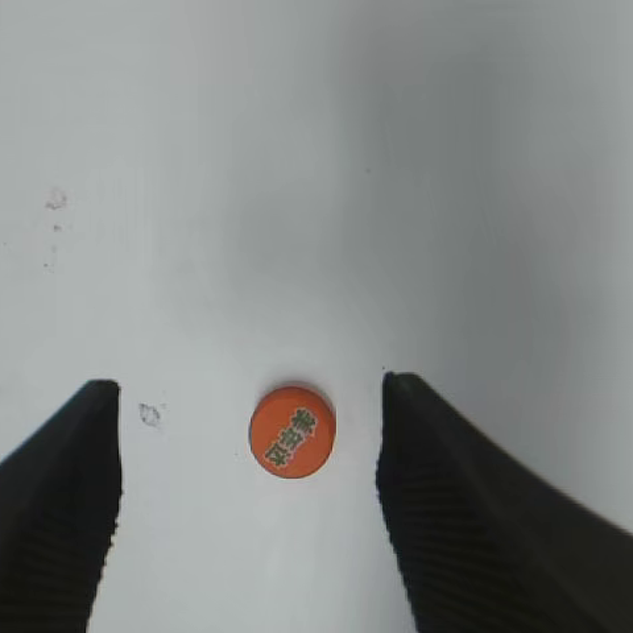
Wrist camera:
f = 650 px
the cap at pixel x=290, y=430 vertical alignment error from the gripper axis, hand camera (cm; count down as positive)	6
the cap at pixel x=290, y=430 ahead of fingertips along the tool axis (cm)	8
